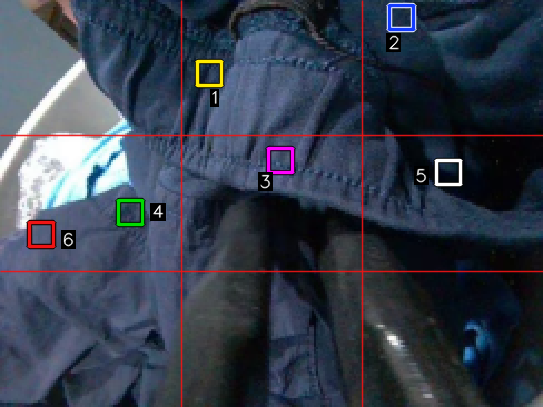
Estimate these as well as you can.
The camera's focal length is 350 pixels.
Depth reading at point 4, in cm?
16.0 cm.
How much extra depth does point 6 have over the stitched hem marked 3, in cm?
8.7 cm.
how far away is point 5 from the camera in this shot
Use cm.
11.2 cm.
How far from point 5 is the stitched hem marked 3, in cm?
6.5 cm.
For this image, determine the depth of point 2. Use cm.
9.4 cm.
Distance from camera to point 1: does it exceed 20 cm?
Nope.
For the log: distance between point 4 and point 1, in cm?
8.4 cm.
